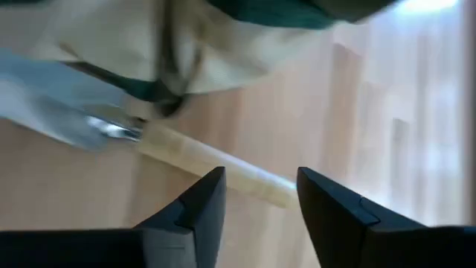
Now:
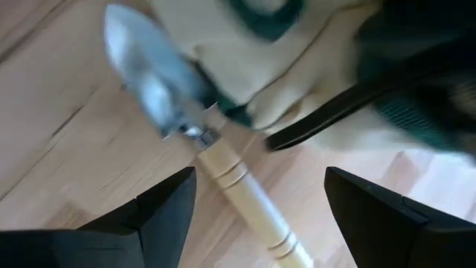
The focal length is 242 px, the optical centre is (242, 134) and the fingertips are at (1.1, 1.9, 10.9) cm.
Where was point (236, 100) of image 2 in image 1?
[142, 80]
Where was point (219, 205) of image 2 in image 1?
[187, 181]
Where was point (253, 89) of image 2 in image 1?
[147, 59]
